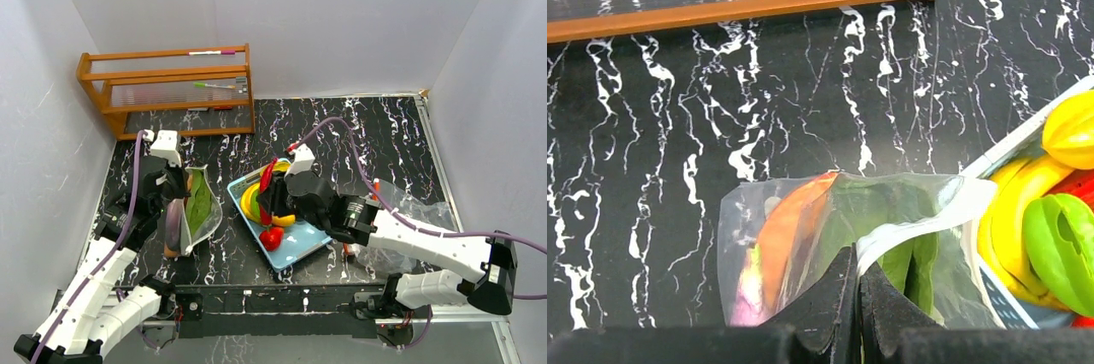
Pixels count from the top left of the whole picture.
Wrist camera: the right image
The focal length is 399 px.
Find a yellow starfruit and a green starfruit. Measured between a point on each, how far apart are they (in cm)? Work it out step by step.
Yellow starfruit: at (1093, 127), depth ≈ 31.7 cm
Green starfruit: at (1068, 253), depth ≈ 29.9 cm
Gap across the image ≈ 10.4 cm
Depth gap = 31.7 − 29.9 = 1.8 cm
Straight-line distance = √(gap across the image² + depth gap²) = √(10.4² + 1.8²) = 10.6 cm
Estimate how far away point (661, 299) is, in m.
0.368
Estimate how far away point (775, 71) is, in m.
0.434
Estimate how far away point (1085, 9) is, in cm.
47.9
